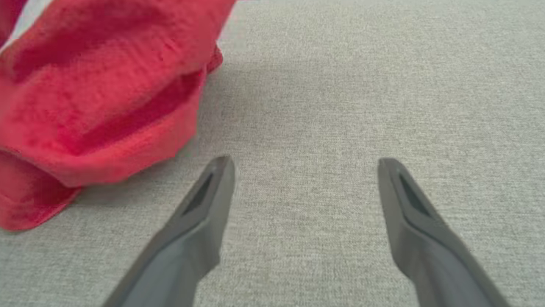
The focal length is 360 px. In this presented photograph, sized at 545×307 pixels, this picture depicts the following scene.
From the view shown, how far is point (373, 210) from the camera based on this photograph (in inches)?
7.11

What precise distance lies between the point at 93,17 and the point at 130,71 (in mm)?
26

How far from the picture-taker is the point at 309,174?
199 mm

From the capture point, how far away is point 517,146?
7.87 inches

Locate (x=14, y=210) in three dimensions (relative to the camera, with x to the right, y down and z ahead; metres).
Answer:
(-0.127, 0.028, 0.186)

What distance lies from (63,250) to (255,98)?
0.140 metres

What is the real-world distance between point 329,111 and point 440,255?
6.59 inches

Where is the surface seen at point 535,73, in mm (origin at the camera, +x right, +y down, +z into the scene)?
(190, -57, 249)

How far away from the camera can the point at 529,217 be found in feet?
0.557

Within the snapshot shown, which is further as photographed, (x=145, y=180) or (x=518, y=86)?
(x=518, y=86)

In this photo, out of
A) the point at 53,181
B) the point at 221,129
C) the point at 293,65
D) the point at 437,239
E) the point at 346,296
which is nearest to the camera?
the point at 437,239

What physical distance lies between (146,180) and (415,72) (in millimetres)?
195

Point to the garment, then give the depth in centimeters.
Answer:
(116, 44), 16.1 centimeters

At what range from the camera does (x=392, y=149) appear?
0.207m

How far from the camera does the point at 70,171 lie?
167 millimetres

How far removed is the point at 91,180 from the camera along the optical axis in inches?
6.85

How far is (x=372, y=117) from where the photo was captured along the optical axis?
0.741 ft

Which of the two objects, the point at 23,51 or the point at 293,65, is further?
the point at 293,65
